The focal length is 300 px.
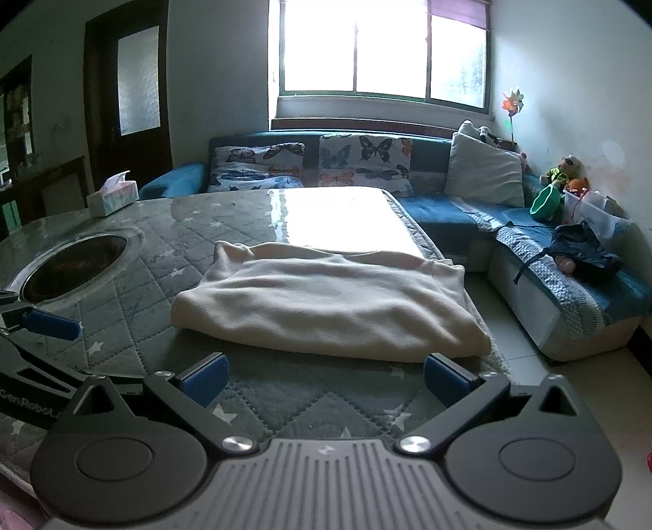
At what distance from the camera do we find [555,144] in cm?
158.4

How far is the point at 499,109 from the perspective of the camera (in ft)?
7.25

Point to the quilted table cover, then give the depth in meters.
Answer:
[134,285], 0.332 meters

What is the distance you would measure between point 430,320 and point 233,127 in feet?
7.04

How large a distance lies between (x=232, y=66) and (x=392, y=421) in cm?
228.8

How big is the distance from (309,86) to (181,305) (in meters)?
2.82

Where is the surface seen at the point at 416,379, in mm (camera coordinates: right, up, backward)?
(72, -77, -224)

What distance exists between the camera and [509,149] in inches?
81.47

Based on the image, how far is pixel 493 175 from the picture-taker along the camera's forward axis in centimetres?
178.8

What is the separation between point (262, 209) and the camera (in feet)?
1.85

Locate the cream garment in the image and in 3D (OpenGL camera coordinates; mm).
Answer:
(326, 301), at (0, -18, -277)

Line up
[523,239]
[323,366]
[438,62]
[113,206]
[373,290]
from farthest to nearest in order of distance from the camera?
[438,62] > [523,239] > [113,206] > [373,290] > [323,366]

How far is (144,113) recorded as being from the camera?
6.894 ft

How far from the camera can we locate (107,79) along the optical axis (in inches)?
66.07

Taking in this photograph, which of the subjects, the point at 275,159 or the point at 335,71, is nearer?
the point at 275,159

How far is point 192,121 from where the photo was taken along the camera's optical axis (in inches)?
72.58

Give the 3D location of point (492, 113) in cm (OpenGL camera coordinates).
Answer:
(166.6, 169.2, -234.8)

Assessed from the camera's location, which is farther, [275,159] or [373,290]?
[275,159]

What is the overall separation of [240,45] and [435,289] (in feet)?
7.27
